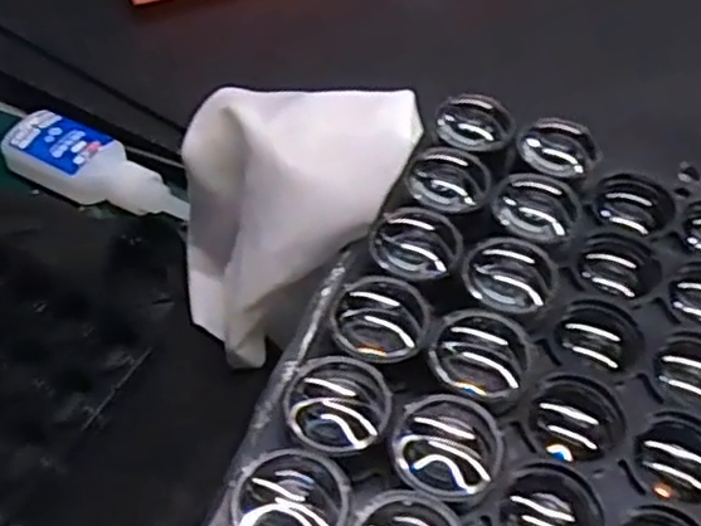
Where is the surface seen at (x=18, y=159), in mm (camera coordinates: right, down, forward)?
(-157, -49, 399)

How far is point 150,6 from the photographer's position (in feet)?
1.398

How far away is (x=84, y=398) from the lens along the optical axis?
306 mm

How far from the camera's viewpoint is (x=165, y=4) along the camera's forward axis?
0.431 meters

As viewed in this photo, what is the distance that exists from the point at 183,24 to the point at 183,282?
160 millimetres

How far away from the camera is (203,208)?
31.6 centimetres

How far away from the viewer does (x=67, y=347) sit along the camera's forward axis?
0.313m

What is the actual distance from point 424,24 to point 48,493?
321 millimetres

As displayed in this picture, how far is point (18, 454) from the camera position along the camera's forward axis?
28.9cm

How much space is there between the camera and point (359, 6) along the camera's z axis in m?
0.471

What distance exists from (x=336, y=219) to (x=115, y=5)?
23.1cm

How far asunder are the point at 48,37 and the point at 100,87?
0.142 feet

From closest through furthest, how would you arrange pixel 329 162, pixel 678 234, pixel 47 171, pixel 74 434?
pixel 678 234, pixel 329 162, pixel 74 434, pixel 47 171

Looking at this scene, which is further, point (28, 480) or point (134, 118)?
point (134, 118)

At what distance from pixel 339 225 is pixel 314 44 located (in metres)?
0.227

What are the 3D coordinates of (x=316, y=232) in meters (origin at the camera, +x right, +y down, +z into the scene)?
(-0.011, -0.010, 0.263)

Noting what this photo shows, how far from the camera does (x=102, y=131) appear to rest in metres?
0.406

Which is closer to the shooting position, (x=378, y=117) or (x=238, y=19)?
(x=378, y=117)

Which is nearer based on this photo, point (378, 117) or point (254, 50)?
point (378, 117)

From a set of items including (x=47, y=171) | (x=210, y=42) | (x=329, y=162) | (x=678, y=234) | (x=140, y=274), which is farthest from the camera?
(x=210, y=42)

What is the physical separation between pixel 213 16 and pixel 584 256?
0.289m

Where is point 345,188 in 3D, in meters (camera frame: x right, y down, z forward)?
(-0.002, -0.023, 0.262)

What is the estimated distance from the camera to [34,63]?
1.382 ft
